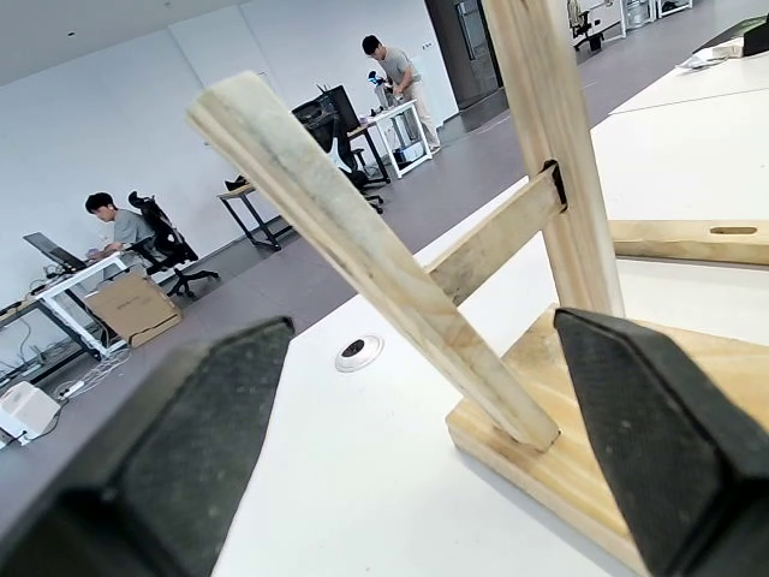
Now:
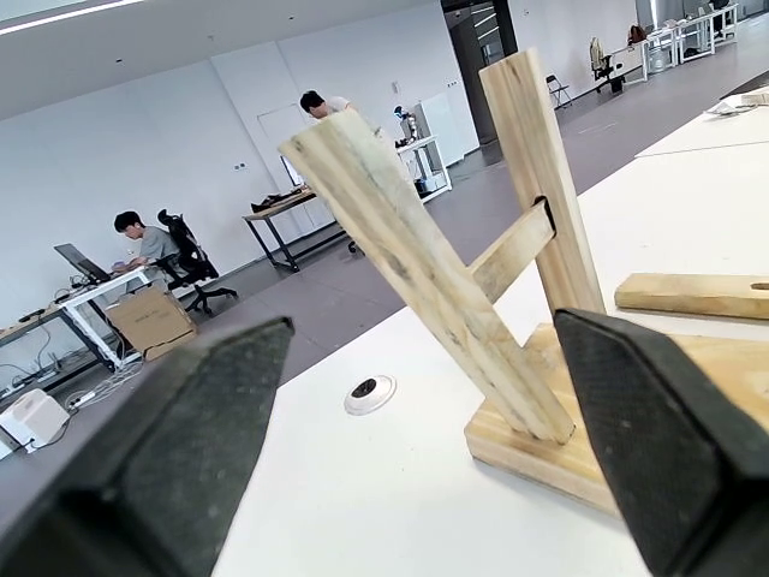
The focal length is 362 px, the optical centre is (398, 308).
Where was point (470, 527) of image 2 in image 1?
[456, 457]
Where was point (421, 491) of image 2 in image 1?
[411, 432]
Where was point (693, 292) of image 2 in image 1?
[658, 237]
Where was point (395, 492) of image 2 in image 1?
[388, 435]
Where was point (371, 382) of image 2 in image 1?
[360, 343]
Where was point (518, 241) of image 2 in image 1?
moved
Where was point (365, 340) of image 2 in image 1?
[352, 306]
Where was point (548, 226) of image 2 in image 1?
moved
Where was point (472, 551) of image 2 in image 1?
[458, 476]
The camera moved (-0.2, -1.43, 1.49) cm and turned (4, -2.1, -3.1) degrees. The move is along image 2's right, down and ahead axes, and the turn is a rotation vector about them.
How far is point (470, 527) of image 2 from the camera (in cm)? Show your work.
Match in image 1: (456, 457)
Lens distortion: small
With the camera's turn undone = (456, 457) rotated by (-4, 2.1, 3.1) degrees = (463, 492)
Disparity in y = 492 - 527 = -35 px
Pixels from centre = 492 - 308 = 184 px
Depth = (focal length · move down - pixels from centre · move ahead) / disparity = (362 · (-1.43) - 184 · 1.49) / (-35) = (-517.66 - 274.16) / (-35) = -791.82 / (-35) = 22.6 cm
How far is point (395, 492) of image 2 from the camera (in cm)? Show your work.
Match in image 1: (388, 435)
Lens distortion: small
With the camera's turn undone = (388, 435) rotated by (-4, 2.1, 3.1) degrees = (393, 464)
Disparity in y = 464 - 492 = -28 px
Pixels from centre = 464 - 308 = 156 px
Depth = (focal length · move down - pixels from centre · move ahead) / disparity = (362 · (-1.43) - 156 · 1.49) / (-28) = (-517.66 - 232.44) / (-28) = -750.1 / (-28) = 26.8 cm
